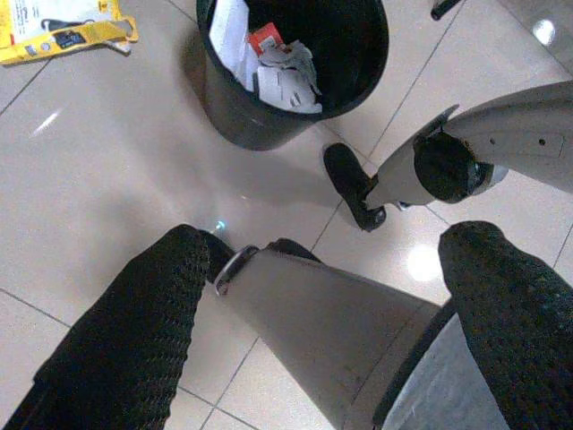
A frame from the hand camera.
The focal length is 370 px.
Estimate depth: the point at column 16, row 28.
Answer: approx. 54.3 cm
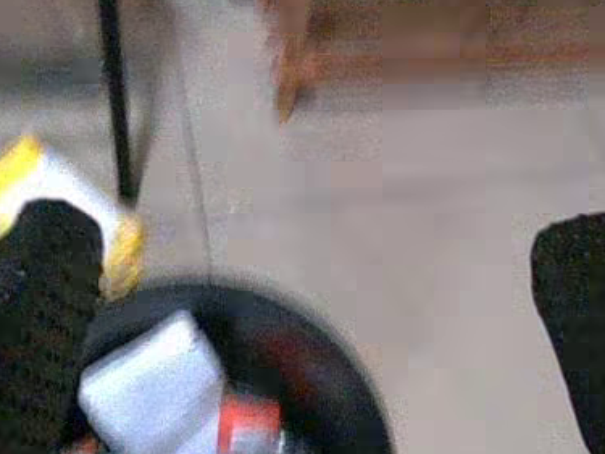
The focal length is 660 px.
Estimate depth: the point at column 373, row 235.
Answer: approx. 77.5 cm
